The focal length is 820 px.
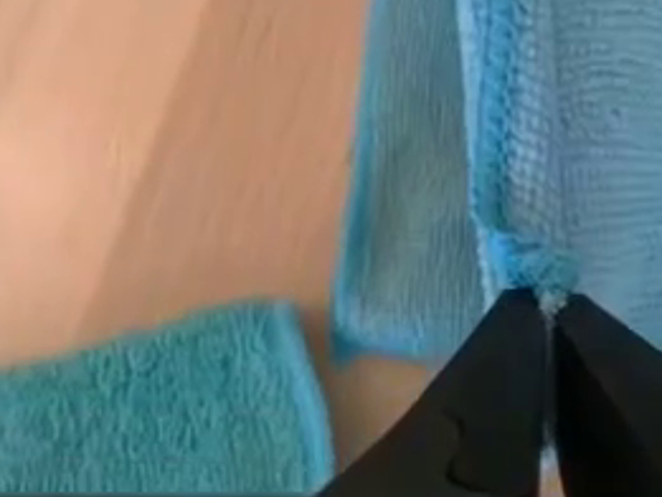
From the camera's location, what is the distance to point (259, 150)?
183 mm

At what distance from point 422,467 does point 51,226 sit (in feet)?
0.514

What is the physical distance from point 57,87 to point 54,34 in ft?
0.045

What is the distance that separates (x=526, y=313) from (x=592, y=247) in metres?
0.048

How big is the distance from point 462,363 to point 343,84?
0.339ft

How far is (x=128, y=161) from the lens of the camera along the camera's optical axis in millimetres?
196

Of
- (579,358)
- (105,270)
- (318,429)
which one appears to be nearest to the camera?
(579,358)

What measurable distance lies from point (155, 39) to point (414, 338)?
0.309ft

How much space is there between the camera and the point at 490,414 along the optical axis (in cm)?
7.2

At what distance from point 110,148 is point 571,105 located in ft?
0.354

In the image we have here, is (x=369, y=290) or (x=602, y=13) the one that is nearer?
(x=602, y=13)

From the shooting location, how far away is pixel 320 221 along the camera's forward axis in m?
0.175

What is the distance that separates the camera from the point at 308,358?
0.557ft

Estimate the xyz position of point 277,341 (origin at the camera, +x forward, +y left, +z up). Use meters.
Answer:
(0.171, 0.010, -0.019)

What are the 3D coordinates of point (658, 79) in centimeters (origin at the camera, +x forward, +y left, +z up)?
(14.2, -6.0, 3.1)

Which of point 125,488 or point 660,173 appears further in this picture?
point 125,488

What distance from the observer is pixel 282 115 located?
7.15 inches

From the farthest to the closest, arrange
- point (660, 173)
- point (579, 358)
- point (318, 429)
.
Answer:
point (318, 429), point (660, 173), point (579, 358)

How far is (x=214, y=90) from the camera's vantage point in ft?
0.621

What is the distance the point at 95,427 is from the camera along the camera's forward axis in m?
0.187

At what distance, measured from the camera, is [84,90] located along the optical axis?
203 millimetres

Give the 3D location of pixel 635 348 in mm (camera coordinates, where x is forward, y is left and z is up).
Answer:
(87, -33, -11)
